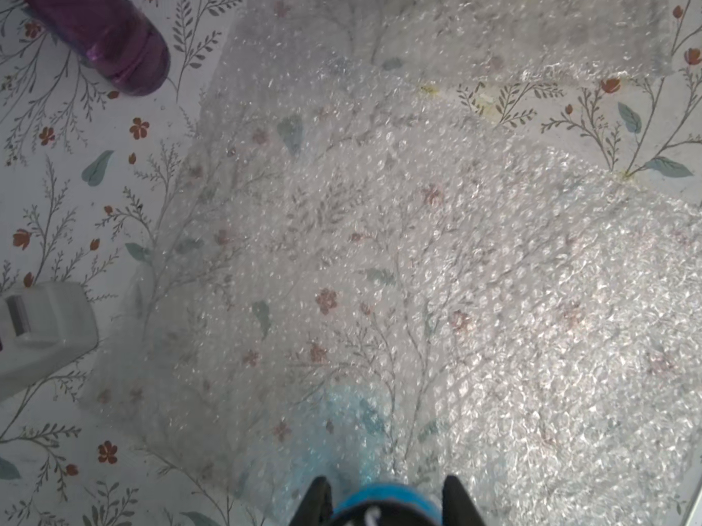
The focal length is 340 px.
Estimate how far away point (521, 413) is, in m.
0.23
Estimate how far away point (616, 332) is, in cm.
23.0
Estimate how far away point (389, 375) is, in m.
0.24
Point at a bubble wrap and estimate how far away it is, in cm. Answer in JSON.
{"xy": [412, 304], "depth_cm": 24.4}
